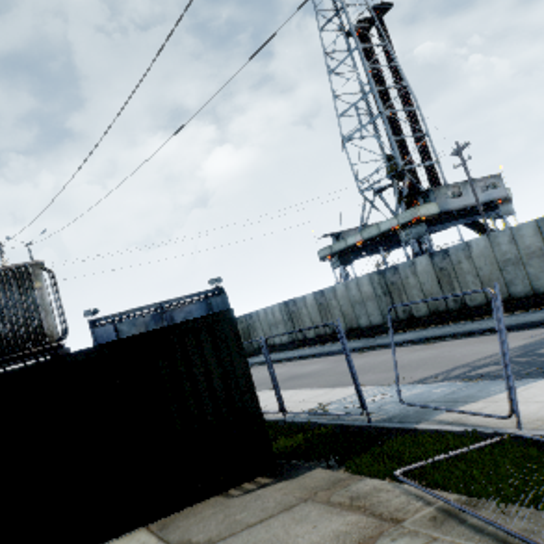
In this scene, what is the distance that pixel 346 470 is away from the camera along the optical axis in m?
9.83

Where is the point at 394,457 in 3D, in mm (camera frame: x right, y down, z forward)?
(1901, 2928, 9836)

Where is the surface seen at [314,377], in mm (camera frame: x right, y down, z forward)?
(1619, 4239, 24684)

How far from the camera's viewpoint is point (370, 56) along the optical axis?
53149mm

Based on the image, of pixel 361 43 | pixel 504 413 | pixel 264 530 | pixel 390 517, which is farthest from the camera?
pixel 361 43

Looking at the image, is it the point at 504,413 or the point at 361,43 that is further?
the point at 361,43

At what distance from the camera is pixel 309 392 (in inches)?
767

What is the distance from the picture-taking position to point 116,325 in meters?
43.6

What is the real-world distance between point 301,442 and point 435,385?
391 cm

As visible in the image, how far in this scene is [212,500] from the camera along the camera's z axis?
33.3ft

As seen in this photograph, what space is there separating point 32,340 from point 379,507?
13.4 m

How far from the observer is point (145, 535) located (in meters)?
9.20

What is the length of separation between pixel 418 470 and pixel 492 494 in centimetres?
162

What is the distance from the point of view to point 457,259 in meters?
27.7

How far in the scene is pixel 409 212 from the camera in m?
41.9

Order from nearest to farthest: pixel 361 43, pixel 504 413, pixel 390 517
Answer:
pixel 390 517 < pixel 504 413 < pixel 361 43

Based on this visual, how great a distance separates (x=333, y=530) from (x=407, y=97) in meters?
47.5

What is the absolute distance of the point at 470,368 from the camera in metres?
16.9

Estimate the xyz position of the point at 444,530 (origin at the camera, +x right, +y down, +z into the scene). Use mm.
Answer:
(1784, 2701, 6596)

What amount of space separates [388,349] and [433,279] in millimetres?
4559

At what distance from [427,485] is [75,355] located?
18.8 ft

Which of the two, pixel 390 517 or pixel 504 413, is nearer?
pixel 390 517

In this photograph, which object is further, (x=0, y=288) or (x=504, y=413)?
(x=0, y=288)
